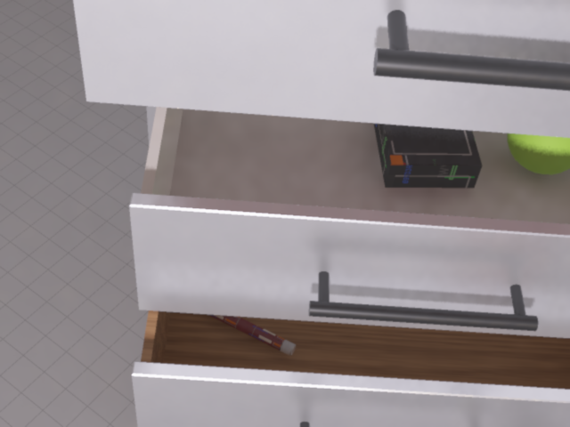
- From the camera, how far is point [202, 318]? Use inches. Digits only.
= 33
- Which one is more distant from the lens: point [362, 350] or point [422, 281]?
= point [362, 350]
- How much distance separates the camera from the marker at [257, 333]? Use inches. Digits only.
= 32
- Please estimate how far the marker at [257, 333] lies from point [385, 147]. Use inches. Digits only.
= 8
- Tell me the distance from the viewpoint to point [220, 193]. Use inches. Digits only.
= 29
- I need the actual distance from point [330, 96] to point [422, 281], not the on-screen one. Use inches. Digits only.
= 10
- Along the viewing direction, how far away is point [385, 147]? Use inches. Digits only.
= 30
